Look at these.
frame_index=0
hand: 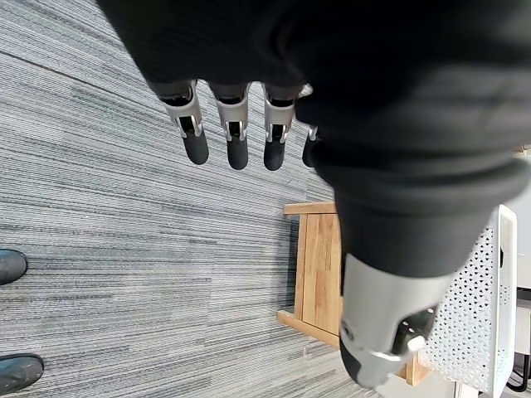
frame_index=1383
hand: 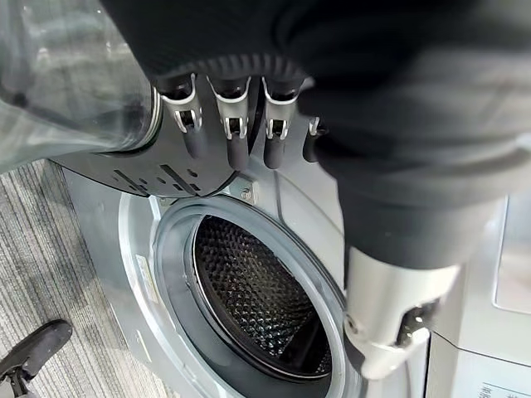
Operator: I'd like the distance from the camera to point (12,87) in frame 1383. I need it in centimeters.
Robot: 15.6
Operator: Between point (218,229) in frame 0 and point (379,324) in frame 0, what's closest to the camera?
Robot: point (379,324) in frame 0
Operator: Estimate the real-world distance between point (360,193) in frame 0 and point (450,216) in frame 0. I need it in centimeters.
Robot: 1.9
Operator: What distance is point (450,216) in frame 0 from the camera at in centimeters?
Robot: 5.6
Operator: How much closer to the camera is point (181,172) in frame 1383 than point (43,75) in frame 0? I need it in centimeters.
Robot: 25.4
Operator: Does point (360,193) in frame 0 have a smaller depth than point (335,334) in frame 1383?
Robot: Yes
